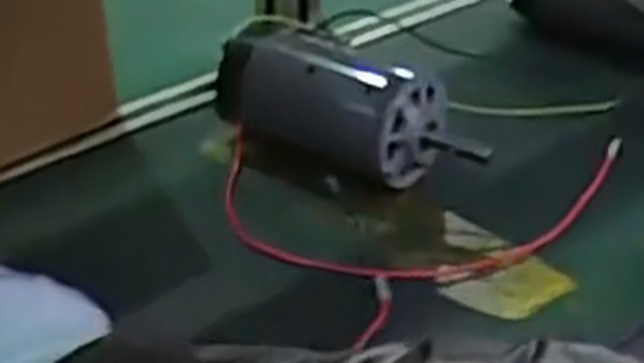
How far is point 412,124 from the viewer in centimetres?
74.7

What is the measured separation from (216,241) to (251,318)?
8.6 centimetres

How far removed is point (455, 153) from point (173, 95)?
25.9cm

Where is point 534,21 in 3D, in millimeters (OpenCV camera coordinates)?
(193, -146, 1022)

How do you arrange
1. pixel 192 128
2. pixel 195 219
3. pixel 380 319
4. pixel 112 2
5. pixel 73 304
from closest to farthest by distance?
pixel 73 304, pixel 380 319, pixel 195 219, pixel 192 128, pixel 112 2

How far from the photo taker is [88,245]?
2.413 feet

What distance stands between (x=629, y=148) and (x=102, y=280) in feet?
1.309

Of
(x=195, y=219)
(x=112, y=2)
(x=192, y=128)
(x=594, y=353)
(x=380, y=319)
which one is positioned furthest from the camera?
(x=112, y=2)

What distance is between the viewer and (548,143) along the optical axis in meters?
0.867

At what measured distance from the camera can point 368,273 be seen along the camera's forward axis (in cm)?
67.6

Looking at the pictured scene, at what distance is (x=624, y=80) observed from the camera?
91.3cm

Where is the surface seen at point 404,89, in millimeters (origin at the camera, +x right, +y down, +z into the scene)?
(56, -63, 758)

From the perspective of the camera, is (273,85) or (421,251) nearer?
(421,251)

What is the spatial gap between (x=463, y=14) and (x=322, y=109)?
317 mm

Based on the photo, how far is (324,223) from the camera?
743 millimetres

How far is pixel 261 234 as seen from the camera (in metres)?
0.725

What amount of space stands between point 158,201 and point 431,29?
38.6 centimetres

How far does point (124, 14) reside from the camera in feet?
3.908

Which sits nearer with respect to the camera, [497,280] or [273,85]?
[497,280]

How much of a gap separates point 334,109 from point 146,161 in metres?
0.144

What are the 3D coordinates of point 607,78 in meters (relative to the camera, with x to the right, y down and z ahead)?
(0.230, -0.083, 0.913)

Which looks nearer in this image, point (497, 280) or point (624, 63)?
point (497, 280)

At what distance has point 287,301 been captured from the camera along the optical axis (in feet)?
2.189
